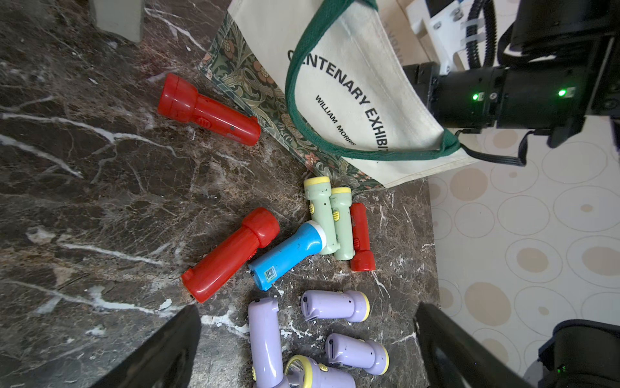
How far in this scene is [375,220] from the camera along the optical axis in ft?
1.659

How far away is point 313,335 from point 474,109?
0.351 metres

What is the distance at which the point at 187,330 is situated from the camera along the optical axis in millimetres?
85

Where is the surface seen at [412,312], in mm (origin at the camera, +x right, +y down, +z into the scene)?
(259, 272, 531)

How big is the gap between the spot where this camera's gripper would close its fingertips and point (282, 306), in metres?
0.248

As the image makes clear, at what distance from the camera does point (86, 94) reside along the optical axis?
0.733 ft

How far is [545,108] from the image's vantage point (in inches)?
7.36

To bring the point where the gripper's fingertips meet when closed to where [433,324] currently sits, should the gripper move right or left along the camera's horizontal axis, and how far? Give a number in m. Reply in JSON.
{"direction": "right", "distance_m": 0.048}

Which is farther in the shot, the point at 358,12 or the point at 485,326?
the point at 485,326

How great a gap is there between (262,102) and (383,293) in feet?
1.417

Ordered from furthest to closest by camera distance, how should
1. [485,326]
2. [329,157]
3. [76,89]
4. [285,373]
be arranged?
[485,326], [329,157], [285,373], [76,89]

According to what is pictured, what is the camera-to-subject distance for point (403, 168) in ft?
1.078

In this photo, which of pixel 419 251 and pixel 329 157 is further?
pixel 419 251

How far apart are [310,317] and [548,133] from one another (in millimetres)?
328

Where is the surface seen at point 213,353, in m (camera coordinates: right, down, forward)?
(-0.108, 0.174, 0.252)

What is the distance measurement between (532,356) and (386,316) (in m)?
0.406

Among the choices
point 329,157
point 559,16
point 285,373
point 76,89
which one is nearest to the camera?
point 559,16

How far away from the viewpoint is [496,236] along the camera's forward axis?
2.069ft

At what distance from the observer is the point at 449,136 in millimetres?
225

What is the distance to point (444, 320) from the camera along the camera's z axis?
8.0 centimetres

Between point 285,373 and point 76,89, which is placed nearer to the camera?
point 76,89

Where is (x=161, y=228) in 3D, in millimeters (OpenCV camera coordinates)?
(-163, 36, 243)

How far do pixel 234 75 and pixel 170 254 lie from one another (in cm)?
24.2

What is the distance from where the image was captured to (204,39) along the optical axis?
317 mm

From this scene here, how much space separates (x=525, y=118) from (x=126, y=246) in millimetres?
402

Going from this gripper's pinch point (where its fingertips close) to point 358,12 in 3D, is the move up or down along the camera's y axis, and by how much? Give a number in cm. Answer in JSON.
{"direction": "up", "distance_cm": 18.6}

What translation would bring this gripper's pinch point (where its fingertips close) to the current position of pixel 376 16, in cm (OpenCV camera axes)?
(5.5, -18.1, 7.5)
